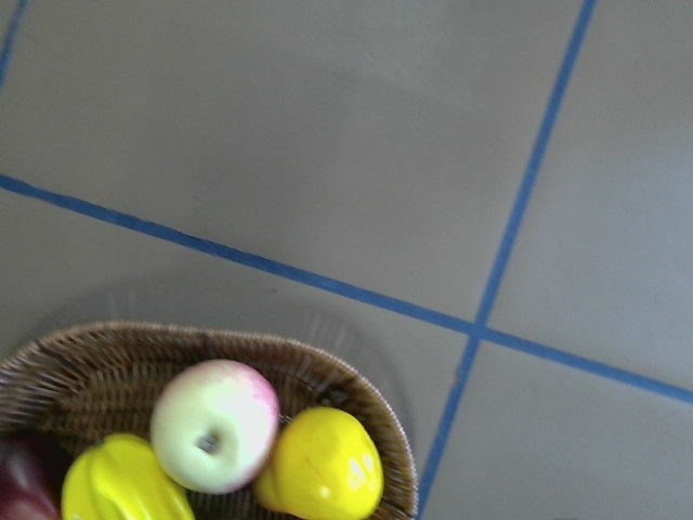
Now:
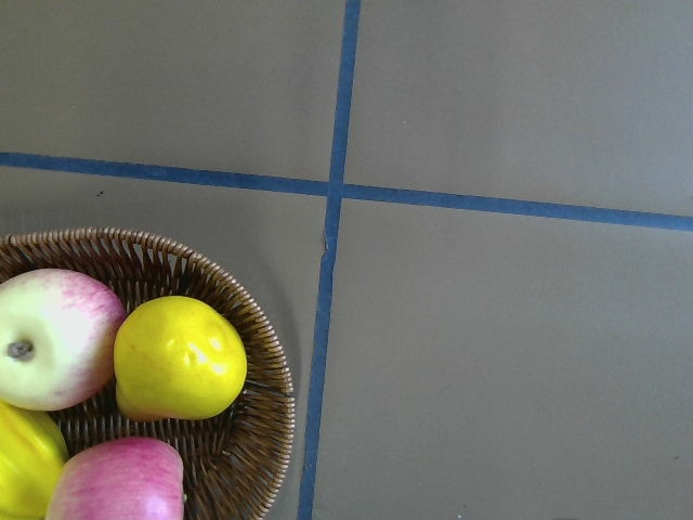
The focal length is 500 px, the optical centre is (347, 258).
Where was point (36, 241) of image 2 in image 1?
[230, 337]
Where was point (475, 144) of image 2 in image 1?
[608, 317]
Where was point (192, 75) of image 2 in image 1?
[375, 204]
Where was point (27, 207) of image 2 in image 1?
[205, 288]
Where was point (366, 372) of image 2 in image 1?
[467, 498]
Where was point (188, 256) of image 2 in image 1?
[354, 376]
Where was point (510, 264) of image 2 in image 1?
[616, 430]
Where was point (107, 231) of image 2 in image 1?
[290, 341]
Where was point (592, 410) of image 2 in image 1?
out of view
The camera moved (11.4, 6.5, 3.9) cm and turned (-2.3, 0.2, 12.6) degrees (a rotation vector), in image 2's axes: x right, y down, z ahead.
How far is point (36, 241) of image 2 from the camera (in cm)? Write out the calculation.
In image 1: (230, 337)
Lens distortion: small
Without the rotation = (230, 337) rotated by (2.3, -0.2, -12.6) degrees = (247, 340)
Disparity in x = 247 - 36 = 211 px
Pixels from centre = 247 - 347 = -100 px
Depth = (focal length * move right - pixels from centre * move ahead) / disparity = (500 * 11.4 - (-100) * 3.9) / 211 = (5700 - (-390)) / 211 = 6090 / 211 = 28.9 cm
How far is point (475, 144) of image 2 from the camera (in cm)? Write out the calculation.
In image 1: (608, 317)
Lens distortion: small
Without the rotation = (608, 317) rotated by (2.3, -0.2, -12.6) degrees = (610, 239)
Disparity in x = 610 - 475 = 135 px
Pixels from centre = 610 - 347 = 263 px
Depth = (focal length * move right - pixels from centre * move ahead) / disparity = (500 * 11.4 - 263 * 3.9) / 135 = (5700 - 1025.7) / 135 = 4674.3 / 135 = 34.6 cm
